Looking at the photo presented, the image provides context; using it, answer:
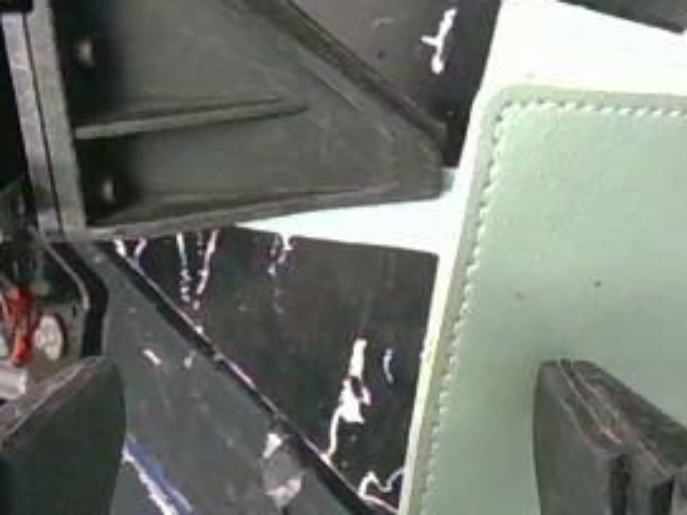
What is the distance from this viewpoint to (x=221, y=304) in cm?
33.4

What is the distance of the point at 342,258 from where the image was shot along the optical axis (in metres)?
0.283

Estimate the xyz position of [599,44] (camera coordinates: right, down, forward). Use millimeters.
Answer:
(53, -44, 203)

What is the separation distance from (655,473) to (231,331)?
0.247 metres

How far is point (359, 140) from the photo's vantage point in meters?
0.215

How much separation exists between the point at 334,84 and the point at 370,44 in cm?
5.8

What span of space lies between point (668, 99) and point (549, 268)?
0.097 feet

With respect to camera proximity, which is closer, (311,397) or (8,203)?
(8,203)

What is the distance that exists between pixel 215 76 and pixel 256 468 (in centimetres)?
16.7

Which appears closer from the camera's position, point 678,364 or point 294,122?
point 678,364

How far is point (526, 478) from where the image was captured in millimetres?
159

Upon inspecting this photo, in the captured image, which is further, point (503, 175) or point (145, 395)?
point (145, 395)

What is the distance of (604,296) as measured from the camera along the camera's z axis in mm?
149

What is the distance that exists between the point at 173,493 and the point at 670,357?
0.852 feet

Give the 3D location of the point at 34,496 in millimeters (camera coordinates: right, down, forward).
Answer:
(-33, 26, 108)

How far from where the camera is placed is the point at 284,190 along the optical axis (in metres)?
0.219

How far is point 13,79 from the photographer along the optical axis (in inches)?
7.67

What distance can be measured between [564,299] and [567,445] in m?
0.028

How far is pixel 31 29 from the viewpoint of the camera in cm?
19.1

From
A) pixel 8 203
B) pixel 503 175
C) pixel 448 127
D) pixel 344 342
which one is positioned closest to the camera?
pixel 503 175

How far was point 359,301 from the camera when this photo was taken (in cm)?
27.9

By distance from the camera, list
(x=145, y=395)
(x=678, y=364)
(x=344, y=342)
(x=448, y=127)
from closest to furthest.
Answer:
(x=678, y=364) → (x=448, y=127) → (x=344, y=342) → (x=145, y=395)

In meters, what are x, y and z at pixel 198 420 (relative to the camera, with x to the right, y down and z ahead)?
(-0.052, 0.059, 0.361)
